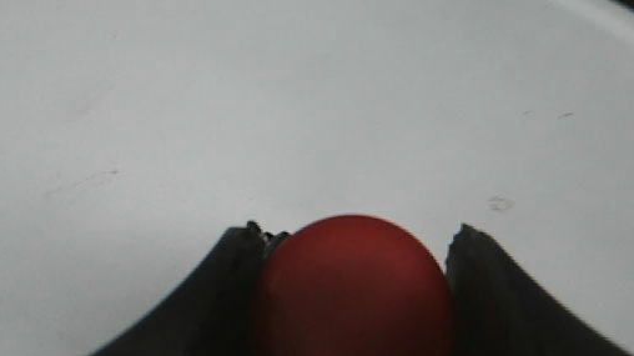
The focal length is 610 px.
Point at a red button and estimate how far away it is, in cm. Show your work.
Location: (351, 344)
Edges: (252, 332), (452, 332)
Span in pixels = 452 − 252 = 200 px
Real span ≈ 3.5 cm
Depth = focal length × real span ÷ span in pixels = 610 × 3.5 ÷ 200 = 10.7 cm
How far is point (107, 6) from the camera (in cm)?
24.3
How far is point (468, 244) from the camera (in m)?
0.11
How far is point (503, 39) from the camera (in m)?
0.28
